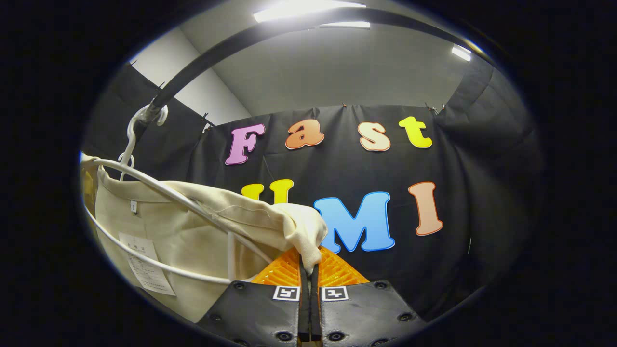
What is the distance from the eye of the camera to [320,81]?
6.437 ft

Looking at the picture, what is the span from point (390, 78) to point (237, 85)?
2477 millimetres

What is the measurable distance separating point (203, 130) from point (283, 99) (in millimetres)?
1714

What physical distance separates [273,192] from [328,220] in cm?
30.5

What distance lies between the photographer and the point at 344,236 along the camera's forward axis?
593mm

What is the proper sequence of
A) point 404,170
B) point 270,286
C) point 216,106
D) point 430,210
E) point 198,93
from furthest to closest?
point 216,106, point 198,93, point 404,170, point 430,210, point 270,286

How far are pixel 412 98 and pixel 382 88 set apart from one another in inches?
26.14

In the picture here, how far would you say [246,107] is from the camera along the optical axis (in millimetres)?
2480

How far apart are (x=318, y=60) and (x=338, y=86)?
0.616 metres

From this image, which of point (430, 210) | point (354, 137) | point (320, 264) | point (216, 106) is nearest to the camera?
point (320, 264)

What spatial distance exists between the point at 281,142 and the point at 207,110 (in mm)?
1819

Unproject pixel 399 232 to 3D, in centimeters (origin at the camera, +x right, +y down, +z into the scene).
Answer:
(38.4, 26.9, 54.3)

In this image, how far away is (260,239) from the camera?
12.8 cm

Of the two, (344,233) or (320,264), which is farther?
(344,233)

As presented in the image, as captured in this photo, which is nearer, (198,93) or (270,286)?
(270,286)

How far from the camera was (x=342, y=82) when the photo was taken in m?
1.940

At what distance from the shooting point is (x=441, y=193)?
0.550m

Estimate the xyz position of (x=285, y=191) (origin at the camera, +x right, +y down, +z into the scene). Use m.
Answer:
(-0.116, 0.078, 0.733)

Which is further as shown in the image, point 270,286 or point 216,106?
point 216,106

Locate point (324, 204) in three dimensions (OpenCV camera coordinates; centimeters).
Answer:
(6.6, 13.5, 67.0)

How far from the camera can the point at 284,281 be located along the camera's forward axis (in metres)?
0.075

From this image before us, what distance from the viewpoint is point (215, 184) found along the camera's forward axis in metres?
0.816

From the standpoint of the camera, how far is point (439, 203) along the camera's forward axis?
1.759ft
